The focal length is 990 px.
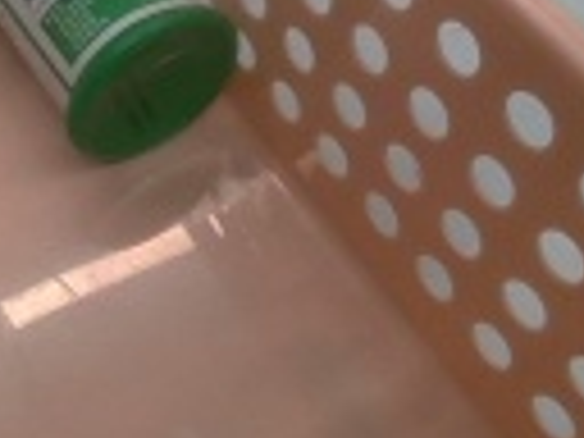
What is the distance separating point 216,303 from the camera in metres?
0.194

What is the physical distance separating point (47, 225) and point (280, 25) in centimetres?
6.1

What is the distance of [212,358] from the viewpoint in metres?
0.188

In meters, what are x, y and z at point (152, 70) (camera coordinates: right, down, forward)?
(-0.027, -0.028, 0.186)

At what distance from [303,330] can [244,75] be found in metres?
0.053

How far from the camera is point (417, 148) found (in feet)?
0.542

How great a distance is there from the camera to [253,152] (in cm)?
20.9

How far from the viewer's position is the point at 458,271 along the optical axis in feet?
0.563

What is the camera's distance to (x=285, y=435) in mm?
184

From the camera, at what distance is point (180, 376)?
18.6 centimetres

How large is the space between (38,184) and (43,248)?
0.015m

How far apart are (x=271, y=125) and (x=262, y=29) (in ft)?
0.073

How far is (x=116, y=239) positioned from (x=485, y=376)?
7.4 centimetres

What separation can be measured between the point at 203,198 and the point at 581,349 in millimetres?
82

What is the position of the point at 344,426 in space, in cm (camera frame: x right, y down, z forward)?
(0.9, 3.7, 18.6)

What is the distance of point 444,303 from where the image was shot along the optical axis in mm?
180

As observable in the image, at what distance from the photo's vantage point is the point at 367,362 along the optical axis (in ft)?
0.631

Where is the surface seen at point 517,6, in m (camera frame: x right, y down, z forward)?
(0.030, -0.029, 0.133)
